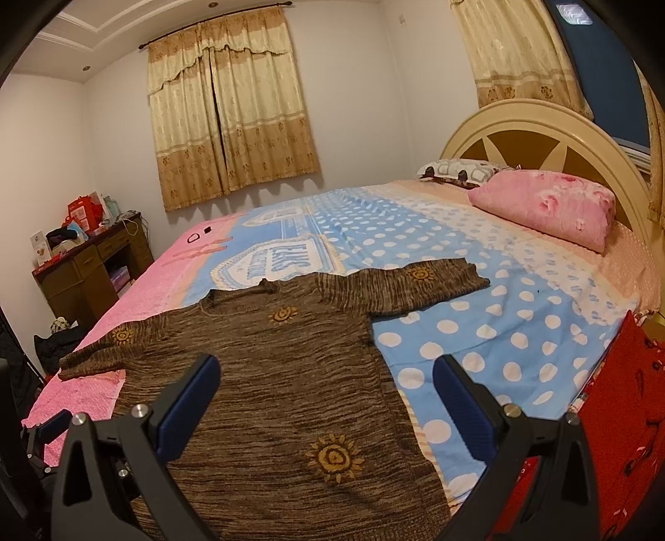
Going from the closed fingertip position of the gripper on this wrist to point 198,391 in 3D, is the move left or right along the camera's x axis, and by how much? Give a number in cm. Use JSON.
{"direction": "left", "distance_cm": 5.0}

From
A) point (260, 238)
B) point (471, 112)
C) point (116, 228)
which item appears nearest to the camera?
point (260, 238)

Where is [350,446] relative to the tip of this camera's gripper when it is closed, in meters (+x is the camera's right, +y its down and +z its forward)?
(0.025, 0.118, 0.078)

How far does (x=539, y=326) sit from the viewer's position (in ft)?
0.895

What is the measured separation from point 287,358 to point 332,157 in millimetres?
2163

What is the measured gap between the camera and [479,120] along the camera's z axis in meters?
1.113

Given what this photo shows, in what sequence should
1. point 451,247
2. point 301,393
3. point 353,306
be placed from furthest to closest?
point 451,247 > point 353,306 > point 301,393

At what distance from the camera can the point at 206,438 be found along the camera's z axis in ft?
0.752

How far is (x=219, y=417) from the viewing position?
0.256 metres

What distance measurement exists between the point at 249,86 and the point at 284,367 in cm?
231.1

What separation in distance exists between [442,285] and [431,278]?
0.103 feet

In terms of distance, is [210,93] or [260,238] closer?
[260,238]

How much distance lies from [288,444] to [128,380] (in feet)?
0.970

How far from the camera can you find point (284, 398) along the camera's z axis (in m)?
0.273

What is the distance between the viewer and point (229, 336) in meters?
0.380

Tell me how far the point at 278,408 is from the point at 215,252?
26.79 inches

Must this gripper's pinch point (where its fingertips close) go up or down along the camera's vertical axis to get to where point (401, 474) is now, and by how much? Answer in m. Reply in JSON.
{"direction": "down", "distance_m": 0.131}

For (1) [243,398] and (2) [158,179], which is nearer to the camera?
(1) [243,398]

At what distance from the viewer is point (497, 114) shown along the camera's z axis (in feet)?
3.107

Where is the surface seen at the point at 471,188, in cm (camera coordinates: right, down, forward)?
(72.5, -47.2, 103.2)

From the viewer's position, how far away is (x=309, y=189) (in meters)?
2.215

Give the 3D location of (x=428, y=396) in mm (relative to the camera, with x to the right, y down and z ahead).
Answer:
(114, 121, 241)

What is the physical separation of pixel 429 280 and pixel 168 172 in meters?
2.347

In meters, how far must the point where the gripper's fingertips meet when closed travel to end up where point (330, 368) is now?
0.182

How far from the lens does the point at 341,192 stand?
54.90 inches

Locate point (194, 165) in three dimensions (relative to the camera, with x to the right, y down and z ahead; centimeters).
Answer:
(-113.3, -104.7, 185.8)

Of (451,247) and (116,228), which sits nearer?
(451,247)
